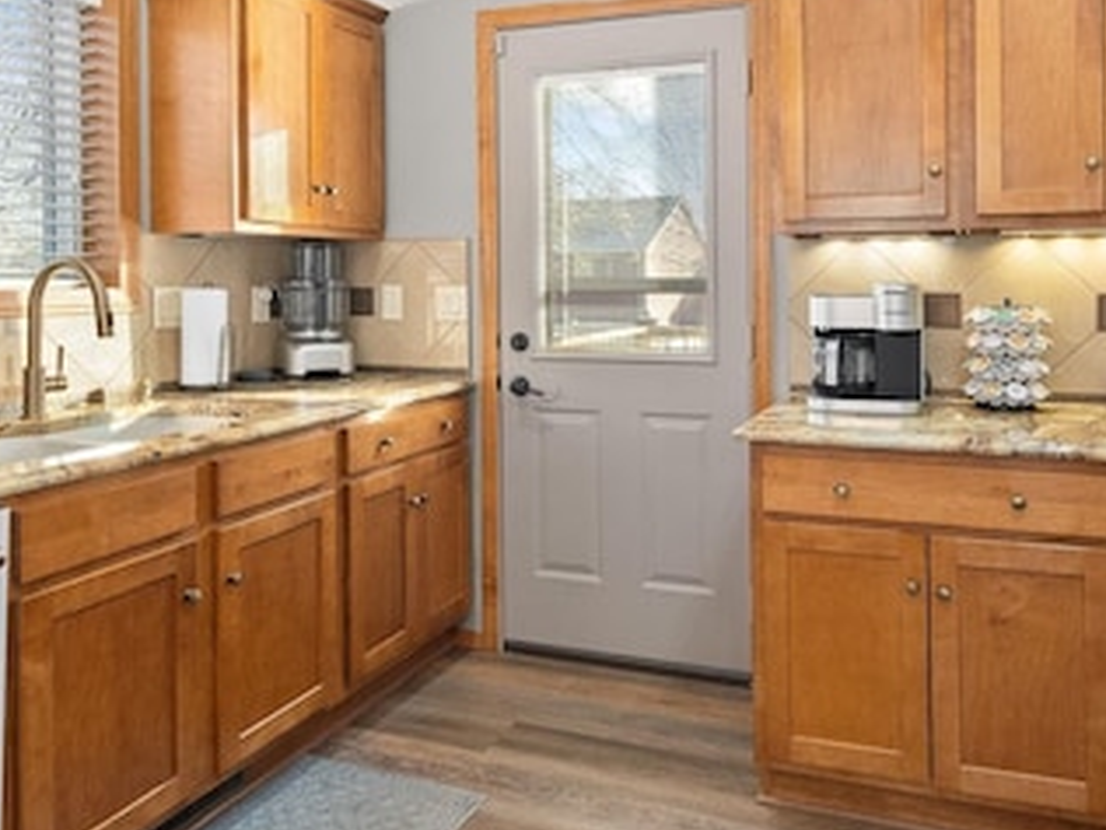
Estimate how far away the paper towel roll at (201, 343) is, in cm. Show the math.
Edge pixels: (205, 287), (205, 388)
True size ≈ 30.8 cm
Size in the image = 388 - 287 = 101 px
Focal length ≈ 1010 px
Distance from the camera = focal length · true size / size in the image = 1010 · 30.8 / 101 = 308.0 cm
